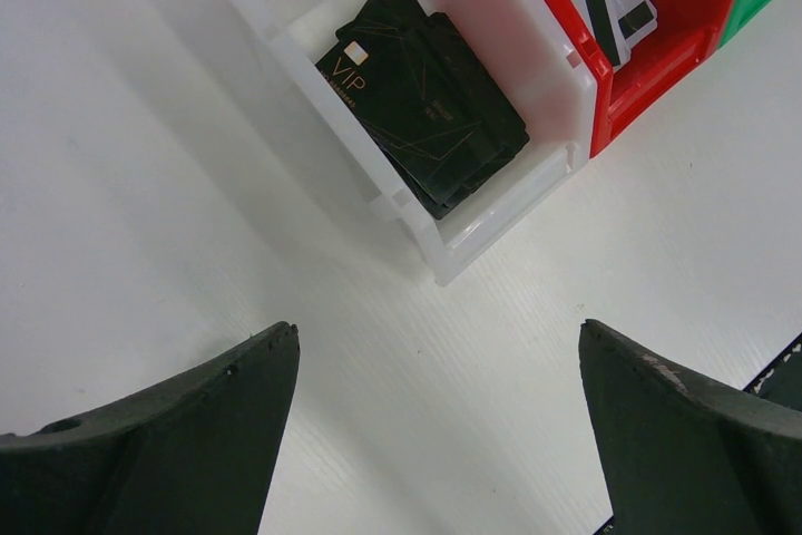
Operator: What distance is the white bin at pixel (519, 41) from the camera at? I need it in millimeters. Number only.
Robot: 250
Operator: sideways move needed to align with the white bin? I need it in millimeters.
Robot: 43 right
